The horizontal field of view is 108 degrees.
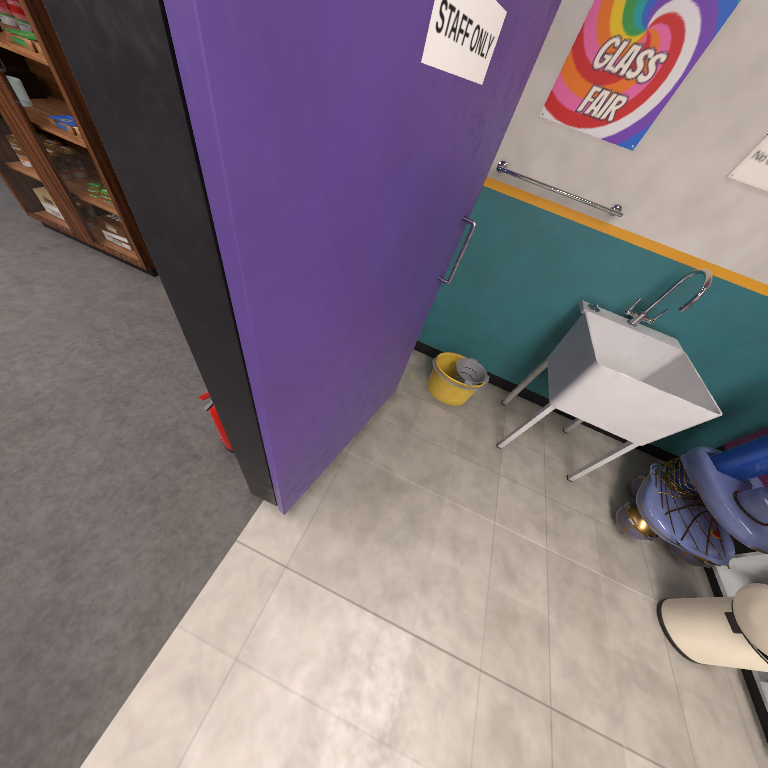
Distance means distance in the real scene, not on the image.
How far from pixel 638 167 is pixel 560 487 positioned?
1709 mm

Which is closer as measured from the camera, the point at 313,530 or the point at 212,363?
the point at 212,363

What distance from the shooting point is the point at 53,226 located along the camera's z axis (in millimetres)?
2109

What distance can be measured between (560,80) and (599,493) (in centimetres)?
218.9

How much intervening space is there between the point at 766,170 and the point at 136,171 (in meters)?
2.023

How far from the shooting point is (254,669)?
39.35 inches

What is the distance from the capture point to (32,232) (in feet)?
7.070

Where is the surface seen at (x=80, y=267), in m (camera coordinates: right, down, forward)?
(-2.242, -0.861, 2.038)

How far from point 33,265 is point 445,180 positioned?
9.578 feet

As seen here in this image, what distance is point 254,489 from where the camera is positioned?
1275 mm

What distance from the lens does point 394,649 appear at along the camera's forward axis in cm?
111.8

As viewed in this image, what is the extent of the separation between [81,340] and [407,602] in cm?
233.4

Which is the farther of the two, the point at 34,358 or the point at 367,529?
the point at 34,358

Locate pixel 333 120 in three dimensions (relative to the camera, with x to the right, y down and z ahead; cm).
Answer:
(-6.6, -34.6, 36.3)

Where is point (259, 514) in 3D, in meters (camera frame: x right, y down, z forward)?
(-0.590, 0.618, 1.307)

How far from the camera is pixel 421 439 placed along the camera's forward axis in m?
1.772

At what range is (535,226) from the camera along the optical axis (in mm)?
1458

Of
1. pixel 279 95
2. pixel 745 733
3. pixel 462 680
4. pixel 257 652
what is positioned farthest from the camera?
pixel 745 733

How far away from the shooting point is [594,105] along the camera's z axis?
3.678 ft

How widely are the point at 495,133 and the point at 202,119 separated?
3.047 ft

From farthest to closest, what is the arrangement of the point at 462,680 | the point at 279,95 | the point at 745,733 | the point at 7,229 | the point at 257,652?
1. the point at 7,229
2. the point at 745,733
3. the point at 462,680
4. the point at 257,652
5. the point at 279,95

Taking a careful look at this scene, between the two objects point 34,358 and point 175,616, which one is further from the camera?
point 34,358

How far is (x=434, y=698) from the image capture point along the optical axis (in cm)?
105.7
